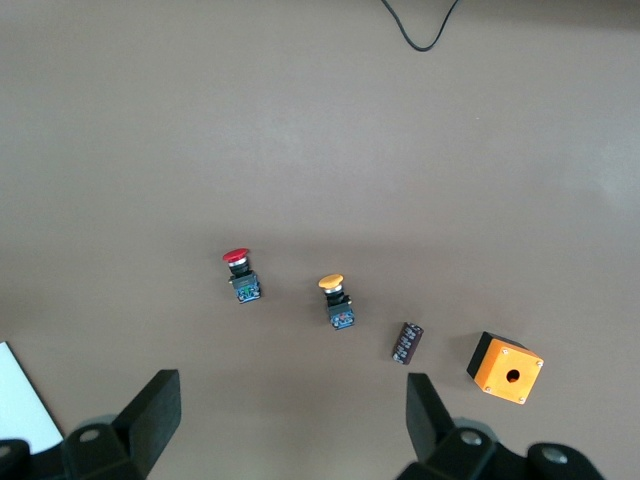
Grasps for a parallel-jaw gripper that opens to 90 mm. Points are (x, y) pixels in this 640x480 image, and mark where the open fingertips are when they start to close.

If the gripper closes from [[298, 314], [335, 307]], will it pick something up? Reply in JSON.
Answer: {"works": false, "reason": "finger_hits_object"}

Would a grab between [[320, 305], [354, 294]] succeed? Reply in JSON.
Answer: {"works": true}

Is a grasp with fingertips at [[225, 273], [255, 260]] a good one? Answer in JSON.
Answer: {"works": true}

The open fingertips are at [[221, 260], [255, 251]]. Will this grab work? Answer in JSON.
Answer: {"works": true}

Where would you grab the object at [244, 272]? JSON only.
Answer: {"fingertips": [[226, 279], [262, 267]]}

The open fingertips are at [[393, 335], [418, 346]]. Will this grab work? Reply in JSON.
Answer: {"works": true}

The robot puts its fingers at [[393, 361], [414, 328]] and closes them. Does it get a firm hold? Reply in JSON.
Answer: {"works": false, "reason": "finger_hits_object"}

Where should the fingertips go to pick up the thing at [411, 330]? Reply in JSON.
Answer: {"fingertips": [[387, 335], [425, 344]]}

